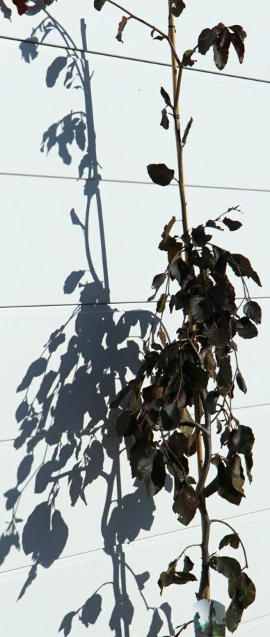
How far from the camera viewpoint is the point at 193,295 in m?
2.03

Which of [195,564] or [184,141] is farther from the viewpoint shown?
[195,564]

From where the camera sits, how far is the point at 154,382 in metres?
2.18

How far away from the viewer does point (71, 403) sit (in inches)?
89.1

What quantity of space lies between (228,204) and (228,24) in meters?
0.52

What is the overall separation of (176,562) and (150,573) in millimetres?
231

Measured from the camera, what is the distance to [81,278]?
2.28 meters

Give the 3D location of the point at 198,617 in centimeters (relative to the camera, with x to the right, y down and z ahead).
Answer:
(16, 73, 215)

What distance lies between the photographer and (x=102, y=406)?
2.33 m

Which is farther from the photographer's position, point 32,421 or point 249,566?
point 249,566

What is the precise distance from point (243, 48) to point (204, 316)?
61 centimetres

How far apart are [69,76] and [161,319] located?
2.17ft

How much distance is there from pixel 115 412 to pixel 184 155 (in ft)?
2.45

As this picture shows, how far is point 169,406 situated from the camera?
1.98m

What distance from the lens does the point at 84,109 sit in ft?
7.49

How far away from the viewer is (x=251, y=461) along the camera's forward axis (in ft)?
6.97

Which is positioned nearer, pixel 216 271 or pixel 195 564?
pixel 216 271

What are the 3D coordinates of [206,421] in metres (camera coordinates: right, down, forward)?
(0.18, 0.25, 2.18)

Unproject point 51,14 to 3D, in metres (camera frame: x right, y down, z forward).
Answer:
(-0.21, -0.75, 2.21)

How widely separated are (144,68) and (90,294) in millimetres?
639

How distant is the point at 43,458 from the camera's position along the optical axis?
87.1 inches
